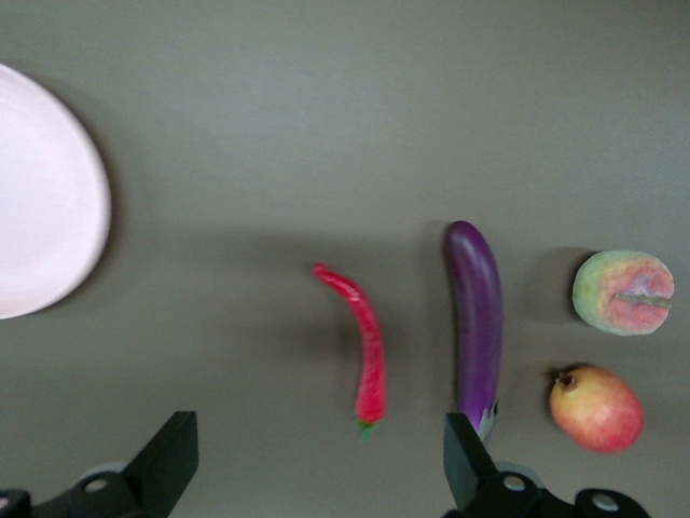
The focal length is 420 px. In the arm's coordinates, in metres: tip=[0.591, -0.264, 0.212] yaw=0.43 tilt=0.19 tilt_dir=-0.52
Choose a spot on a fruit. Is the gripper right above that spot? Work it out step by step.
Fruit: at (621, 286)
Going straight down, the gripper lands at: (309, 274)
Offset right in the image ≈ 0.262 m
Offset up in the image ≈ -0.008 m
Image right, in the arm's axes = (cos(yaw), sin(yaw)) = (cos(0.43), sin(0.43)) = (0.909, 0.417)
Image up, in the arm's axes = (-sin(yaw), cos(yaw)) = (-0.417, 0.909)
Move = offset right × image right + offset up × image up = 0.262 × (0.909, 0.417) + (-0.008) × (-0.417, 0.909) = (0.241, 0.102) m
New position = tip + move = (0.591, -0.264) + (0.241, 0.102) = (0.832, -0.162) m
Length of the move = √(0.241² + 0.102²) = 0.262 m
Lined up (within 0.02 m)? 0.262 ≥ 0.02, so no
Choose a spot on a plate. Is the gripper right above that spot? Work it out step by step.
Plate: at (54, 182)
Going straight down, the gripper lands at: (309, 274)
Offset right in the image ≈ -0.198 m
Offset up in the image ≈ 0.088 m
Image right, in the arm's axes = (cos(yaw), sin(yaw)) = (cos(0.43), sin(0.43)) = (0.909, 0.417)
Image up, in the arm's axes = (-sin(yaw), cos(yaw)) = (-0.417, 0.909)
Move = offset right × image right + offset up × image up = -0.198 × (0.909, 0.417) + 0.088 × (-0.417, 0.909) = (-0.217, -0.003) m
New position = tip + move = (0.591, -0.264) + (-0.217, -0.003) = (0.374, -0.267) m
Length of the move = √((-0.217)² + (-0.003)²) = 0.217 m
Lined up (within 0.02 m)? 0.217 ≥ 0.02, so no
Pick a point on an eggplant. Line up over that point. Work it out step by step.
Eggplant: at (475, 280)
Going straight down, the gripper lands at: (309, 274)
Offset right in the image ≈ 0.142 m
Offset up in the image ≈ -0.002 m
Image right, in the arm's axes = (cos(yaw), sin(yaw)) = (cos(0.43), sin(0.43)) = (0.909, 0.417)
Image up, in the arm's axes = (-sin(yaw), cos(yaw)) = (-0.417, 0.909)
Move = offset right × image right + offset up × image up = 0.142 × (0.909, 0.417) + (-0.002) × (-0.417, 0.909) = (0.130, 0.057) m
New position = tip + move = (0.591, -0.264) + (0.130, 0.057) = (0.721, -0.207) m
Length of the move = √(0.130² + 0.057²) = 0.142 m
Lined up already (within 0.02 m)? 0.142 ≥ 0.02, so no
